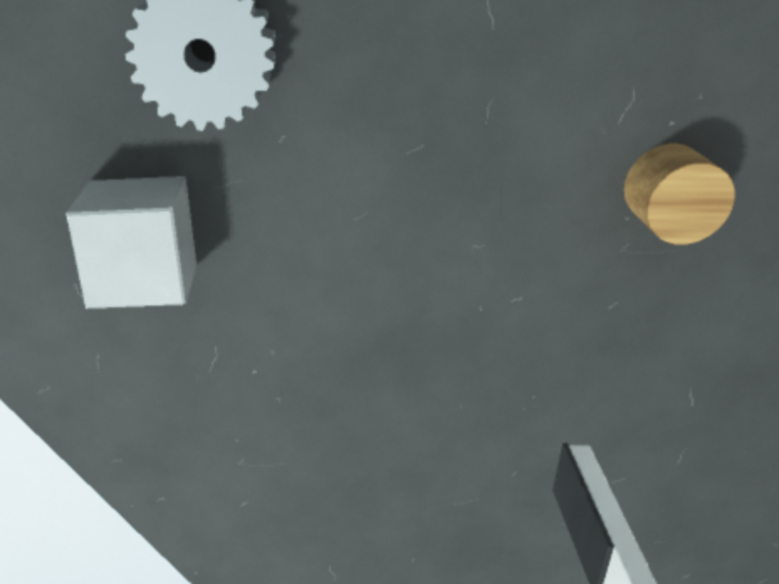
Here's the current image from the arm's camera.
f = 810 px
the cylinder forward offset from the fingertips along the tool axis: 0.21 m.
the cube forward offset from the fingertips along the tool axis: 0.20 m.
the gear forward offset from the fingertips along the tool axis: 0.22 m.
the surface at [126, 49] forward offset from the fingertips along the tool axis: 0.24 m.
